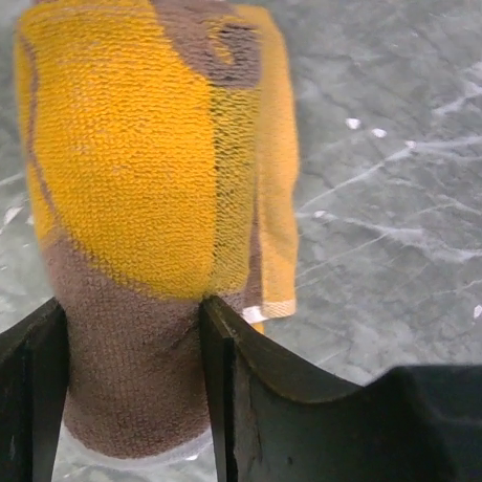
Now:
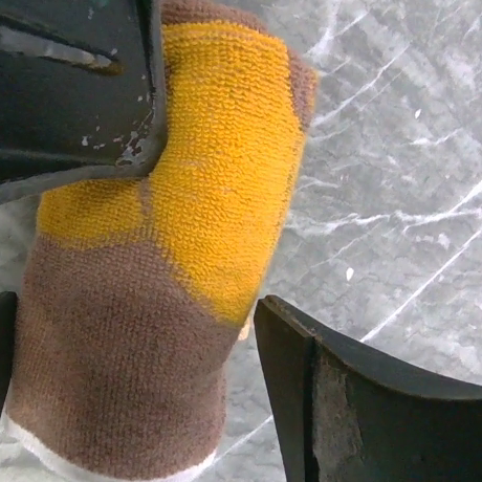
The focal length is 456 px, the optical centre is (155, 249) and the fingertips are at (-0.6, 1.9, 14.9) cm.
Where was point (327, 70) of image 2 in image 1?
out of view
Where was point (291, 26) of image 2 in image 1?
[459, 38]
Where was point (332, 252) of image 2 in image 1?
[461, 283]
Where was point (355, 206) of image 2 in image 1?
out of view
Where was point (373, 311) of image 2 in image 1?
out of view
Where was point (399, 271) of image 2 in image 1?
out of view
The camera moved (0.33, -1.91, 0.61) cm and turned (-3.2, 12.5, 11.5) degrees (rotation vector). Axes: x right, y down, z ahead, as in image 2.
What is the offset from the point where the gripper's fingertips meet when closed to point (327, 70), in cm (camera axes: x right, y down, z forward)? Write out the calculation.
Match in image 1: out of view, so can't triangulate
Depth ≈ 17.9 cm
Right of the camera = (x − centre x) × depth / focal length = (327 − 155) × 17.9 / 456 = 6.8 cm
Down from the camera = (y − centre y) × depth / focal length = (70 − 249) × 17.9 / 456 = -7.0 cm
Offset = (right, down, depth) − fingertips = (6.8, -7.0, 17.9) − (-0.6, 1.9, 14.9) = (7.4, -8.9, 3.0) cm
Between the fingers? no
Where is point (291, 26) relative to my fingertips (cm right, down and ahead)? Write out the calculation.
Match in image 1: (459, 38)
Lens distortion: small
Corrected for the turn = (459, 38) rotated by (3.2, -12.5, -11.5) degrees = (294, -14)
Shift in y = -14 − 26 = -40 px
Pixels from centre = -14 − 249 = -263 px
Depth = (focal length × move down − pixels from centre × move ahead) / shift = (456 × (-1.91) − (-263) × 0.61) / (-40) = (-870.96 − (-160.43)) / (-40) = -710.53 / (-40) = 17.8 cm
Right of the camera = (x − centre x) × depth / focal length = (291 − 155) × 17.8 / 456 = 5.3 cm
Down from the camera = (y − centre y) × depth / focal length = (26 − 249) × 17.8 / 456 = -8.7 cm
Offset = (right, down, depth) − fingertips = (5.3, -8.7, 17.8) − (-0.6, 1.9, 14.9) = (5.9, -10.6, 2.9) cm
Between the fingers? no
